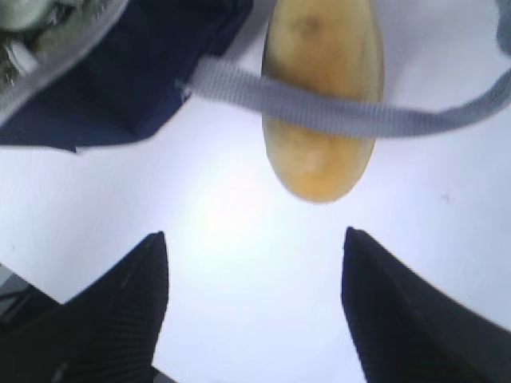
<question>How far would the fingers have to move in a straight line to touch the grey strap at pixel (217,80)?
[A] 6.4 inches
[B] 3.0 inches
[C] 1.4 inches</question>
<answer>B</answer>
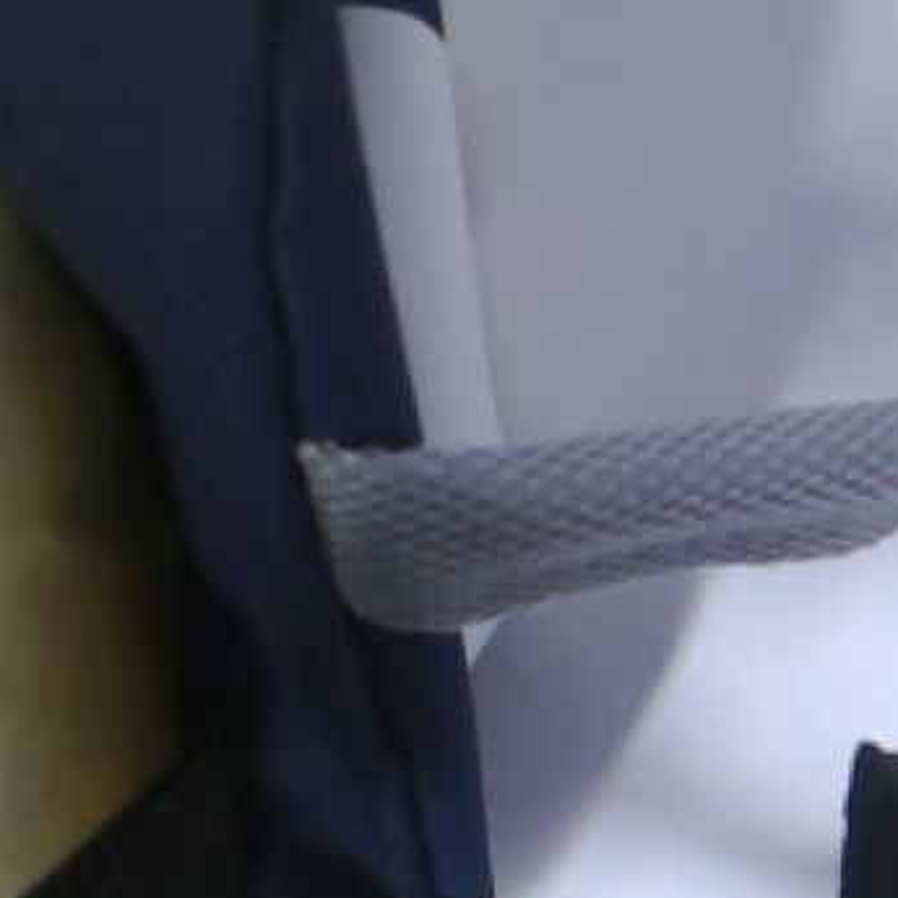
<question>How far would the fingers have to move in a straight line to touch the grey strap at pixel (449,540), in inches?</question>
<answer>1.2 inches.</answer>
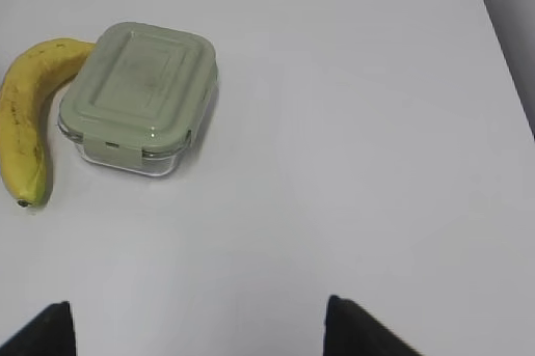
<question>How far would the fingers have to move in a straight line to touch the banana at pixel (53,61)?
[A] 3.9 inches
[B] 1.9 inches
[C] 16.0 inches
[D] 7.8 inches</question>
<answer>C</answer>
